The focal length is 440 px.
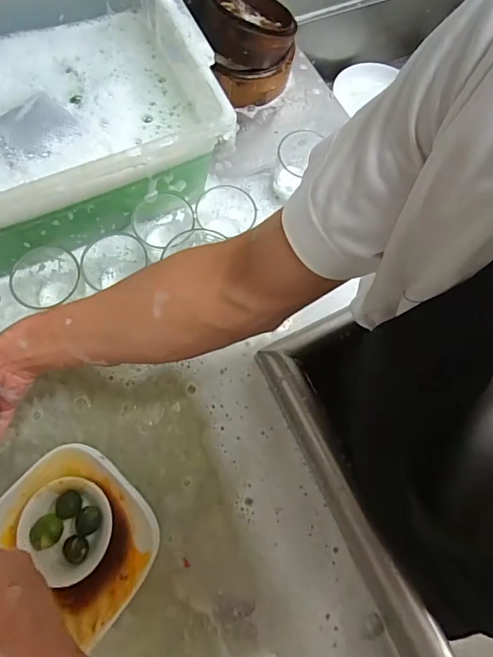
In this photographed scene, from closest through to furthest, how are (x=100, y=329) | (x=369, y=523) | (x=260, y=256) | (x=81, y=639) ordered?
(x=260, y=256) < (x=100, y=329) < (x=81, y=639) < (x=369, y=523)

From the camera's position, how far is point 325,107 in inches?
27.37

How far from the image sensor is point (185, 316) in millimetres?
356

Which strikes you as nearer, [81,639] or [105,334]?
[105,334]

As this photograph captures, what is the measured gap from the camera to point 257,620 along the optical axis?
0.532 m

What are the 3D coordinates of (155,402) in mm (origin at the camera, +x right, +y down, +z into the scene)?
(-113, 81, 563)

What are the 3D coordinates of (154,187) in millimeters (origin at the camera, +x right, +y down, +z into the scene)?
(-115, -177, 510)

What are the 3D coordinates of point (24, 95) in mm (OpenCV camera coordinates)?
(-275, -287, 476)

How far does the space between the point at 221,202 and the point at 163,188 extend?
0.414 feet

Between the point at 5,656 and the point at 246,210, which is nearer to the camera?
the point at 5,656

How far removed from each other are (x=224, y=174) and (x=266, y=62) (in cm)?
18.2

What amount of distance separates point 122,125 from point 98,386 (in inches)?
12.68

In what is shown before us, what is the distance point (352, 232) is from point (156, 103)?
1.227ft

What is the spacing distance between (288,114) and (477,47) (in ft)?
1.835

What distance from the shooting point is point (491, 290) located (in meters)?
0.230

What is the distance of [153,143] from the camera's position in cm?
41.7

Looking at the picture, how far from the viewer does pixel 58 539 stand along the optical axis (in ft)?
1.562

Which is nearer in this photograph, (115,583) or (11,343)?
(11,343)

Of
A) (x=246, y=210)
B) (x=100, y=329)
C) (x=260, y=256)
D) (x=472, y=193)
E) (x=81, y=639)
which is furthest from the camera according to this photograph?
(x=246, y=210)

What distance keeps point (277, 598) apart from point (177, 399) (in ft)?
0.735

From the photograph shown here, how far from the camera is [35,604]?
1.151 ft

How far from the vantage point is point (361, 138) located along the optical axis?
9.82 inches

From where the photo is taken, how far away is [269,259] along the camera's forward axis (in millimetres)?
304
